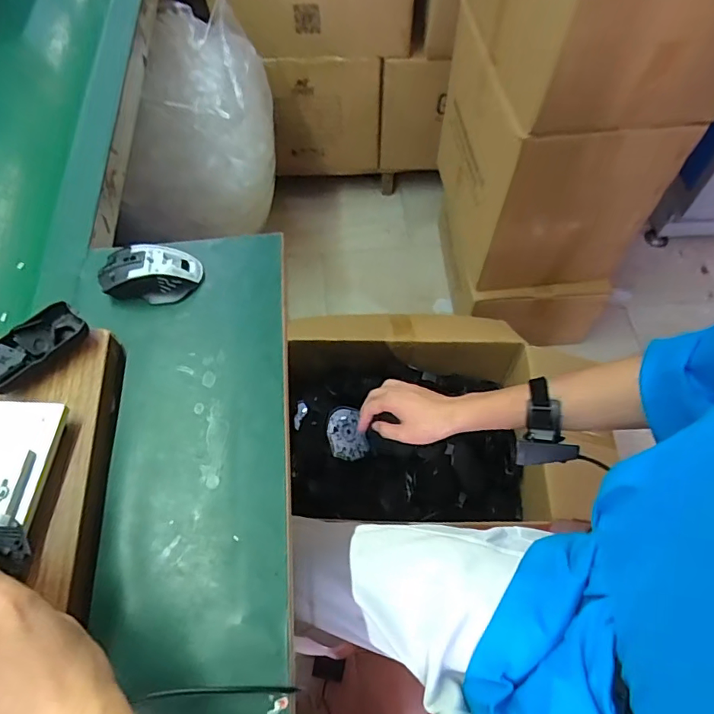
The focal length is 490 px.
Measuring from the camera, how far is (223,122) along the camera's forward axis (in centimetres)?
103.8

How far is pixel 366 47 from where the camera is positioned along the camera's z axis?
146.2cm

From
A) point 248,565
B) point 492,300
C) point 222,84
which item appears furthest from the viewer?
point 492,300

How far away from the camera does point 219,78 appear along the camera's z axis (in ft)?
3.642

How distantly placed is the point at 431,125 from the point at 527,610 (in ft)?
4.895

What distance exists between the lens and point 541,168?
3.555 feet

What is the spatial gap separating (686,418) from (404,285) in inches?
49.62

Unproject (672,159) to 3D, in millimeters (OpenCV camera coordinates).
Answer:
(657, -399, 1113)

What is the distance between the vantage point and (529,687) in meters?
0.481

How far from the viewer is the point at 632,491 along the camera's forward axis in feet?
1.319

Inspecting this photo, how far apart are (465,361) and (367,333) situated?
0.216 metres

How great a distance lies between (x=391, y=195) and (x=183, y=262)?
1.356m

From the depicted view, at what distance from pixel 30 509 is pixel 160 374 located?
186 mm

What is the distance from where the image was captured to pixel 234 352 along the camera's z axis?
1.787 ft

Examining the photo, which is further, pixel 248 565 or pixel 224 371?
pixel 224 371

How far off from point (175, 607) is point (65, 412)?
21.1 centimetres

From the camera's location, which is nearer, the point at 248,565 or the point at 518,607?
the point at 248,565

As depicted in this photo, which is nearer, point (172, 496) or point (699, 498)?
point (699, 498)

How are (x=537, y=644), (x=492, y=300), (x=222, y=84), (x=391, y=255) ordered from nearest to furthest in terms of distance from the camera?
(x=537, y=644), (x=222, y=84), (x=492, y=300), (x=391, y=255)

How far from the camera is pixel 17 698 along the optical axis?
0.838 ft

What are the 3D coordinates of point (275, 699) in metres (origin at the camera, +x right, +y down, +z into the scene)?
(-0.067, 0.282, 0.360)

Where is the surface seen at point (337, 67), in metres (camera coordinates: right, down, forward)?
(-0.057, -0.770, 1.475)

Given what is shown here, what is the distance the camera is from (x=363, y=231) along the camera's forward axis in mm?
1746
